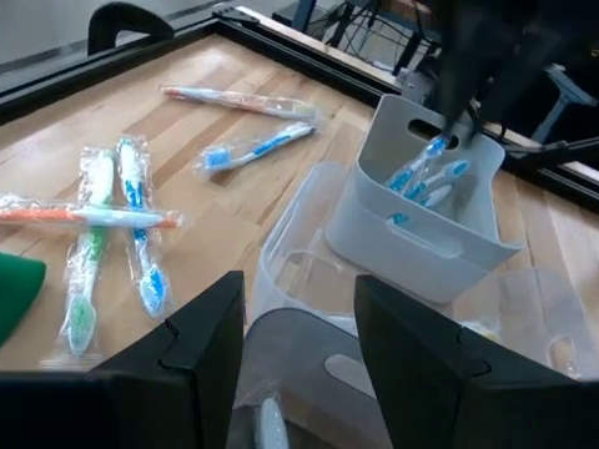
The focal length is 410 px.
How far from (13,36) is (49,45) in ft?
0.61

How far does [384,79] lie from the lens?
0.69 meters

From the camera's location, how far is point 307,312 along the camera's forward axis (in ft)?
0.62

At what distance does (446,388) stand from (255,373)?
16.2cm

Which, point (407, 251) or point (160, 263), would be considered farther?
point (407, 251)

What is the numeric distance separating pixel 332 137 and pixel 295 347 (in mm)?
350

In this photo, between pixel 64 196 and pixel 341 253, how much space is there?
0.22 metres

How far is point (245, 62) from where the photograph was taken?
1.891 ft

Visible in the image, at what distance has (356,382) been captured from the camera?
0.20m

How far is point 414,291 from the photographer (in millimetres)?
344

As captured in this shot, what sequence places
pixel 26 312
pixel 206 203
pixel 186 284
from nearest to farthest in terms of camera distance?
pixel 26 312, pixel 186 284, pixel 206 203

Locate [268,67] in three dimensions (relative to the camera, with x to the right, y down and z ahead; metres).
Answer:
(-0.046, -0.231, 0.596)

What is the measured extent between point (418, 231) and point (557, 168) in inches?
17.19

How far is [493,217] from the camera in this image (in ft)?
1.22

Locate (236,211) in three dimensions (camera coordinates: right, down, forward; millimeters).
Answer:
(-55, -11, 346)

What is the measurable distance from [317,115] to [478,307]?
301mm

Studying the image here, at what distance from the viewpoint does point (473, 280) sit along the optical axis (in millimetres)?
320

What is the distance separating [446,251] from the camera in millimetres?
312

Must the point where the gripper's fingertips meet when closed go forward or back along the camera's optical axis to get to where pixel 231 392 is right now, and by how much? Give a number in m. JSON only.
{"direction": "back", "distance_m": 0.023}

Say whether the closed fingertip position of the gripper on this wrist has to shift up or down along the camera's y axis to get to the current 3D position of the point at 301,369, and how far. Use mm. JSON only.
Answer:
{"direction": "down", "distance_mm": 56}

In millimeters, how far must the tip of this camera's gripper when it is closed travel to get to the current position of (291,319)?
84

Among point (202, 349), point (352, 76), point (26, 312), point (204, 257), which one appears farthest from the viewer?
point (352, 76)

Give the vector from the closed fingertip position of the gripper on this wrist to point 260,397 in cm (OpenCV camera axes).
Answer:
(-2.2, 7.5, 11.1)

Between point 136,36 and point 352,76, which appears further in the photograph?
point 352,76

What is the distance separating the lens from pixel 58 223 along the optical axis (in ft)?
0.85

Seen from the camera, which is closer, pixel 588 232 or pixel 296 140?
pixel 296 140

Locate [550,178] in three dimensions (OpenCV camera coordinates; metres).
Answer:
(0.355, -0.065, 0.604)
